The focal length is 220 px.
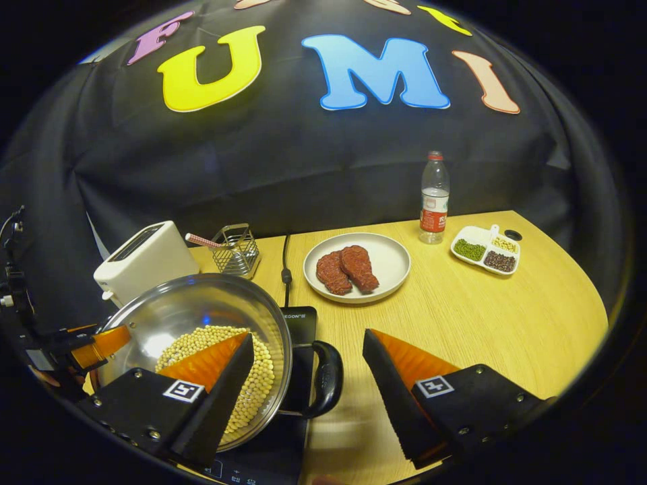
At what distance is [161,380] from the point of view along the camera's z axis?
0.055 meters

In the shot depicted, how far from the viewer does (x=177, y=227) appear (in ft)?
1.764

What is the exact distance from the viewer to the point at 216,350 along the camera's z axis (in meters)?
0.105

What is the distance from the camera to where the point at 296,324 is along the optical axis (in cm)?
24.8

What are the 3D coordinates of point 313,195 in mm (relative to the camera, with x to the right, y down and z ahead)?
(-23, -134, 523)

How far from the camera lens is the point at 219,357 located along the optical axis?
9.8 centimetres

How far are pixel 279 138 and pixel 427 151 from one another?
0.366 m

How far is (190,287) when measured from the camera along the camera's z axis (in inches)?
9.67

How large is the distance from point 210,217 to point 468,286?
0.632 meters

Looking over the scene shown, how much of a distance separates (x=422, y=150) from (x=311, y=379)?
1.863 ft

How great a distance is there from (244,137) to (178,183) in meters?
0.232

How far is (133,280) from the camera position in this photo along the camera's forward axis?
9.57 inches

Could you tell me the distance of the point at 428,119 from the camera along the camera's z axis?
0.409 m

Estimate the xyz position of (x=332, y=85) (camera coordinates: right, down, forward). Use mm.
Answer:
(33, -412, 373)

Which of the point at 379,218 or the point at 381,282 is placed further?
the point at 379,218

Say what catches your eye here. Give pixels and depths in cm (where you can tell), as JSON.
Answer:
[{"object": "pot", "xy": [187, 310], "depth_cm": 24.2}, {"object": "plate", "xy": [393, 269], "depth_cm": 39.1}, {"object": "compartment dish", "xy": [485, 249], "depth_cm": 36.9}, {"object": "water bottle", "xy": [434, 199]}, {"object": "cooktop", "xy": [299, 325], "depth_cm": 24.7}, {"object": "cable", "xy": [285, 272]}]

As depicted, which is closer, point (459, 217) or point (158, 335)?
point (158, 335)

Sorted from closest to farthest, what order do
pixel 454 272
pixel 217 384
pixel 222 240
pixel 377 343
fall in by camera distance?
1. pixel 217 384
2. pixel 377 343
3. pixel 454 272
4. pixel 222 240
